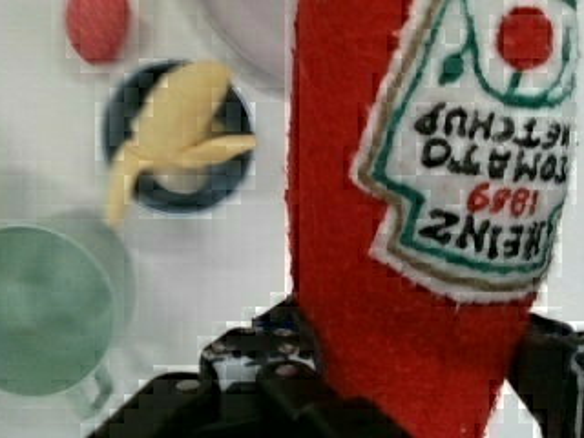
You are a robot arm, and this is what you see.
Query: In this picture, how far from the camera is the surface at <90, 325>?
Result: ~43.2 cm
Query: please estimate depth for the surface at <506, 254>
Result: ~11.9 cm
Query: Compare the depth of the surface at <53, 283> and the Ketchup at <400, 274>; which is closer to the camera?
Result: The Ketchup at <400, 274>
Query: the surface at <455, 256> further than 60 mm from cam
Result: Yes
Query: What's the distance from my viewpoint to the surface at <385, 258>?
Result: ~11.8 cm
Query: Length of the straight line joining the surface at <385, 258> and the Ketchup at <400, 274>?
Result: ~0.5 cm
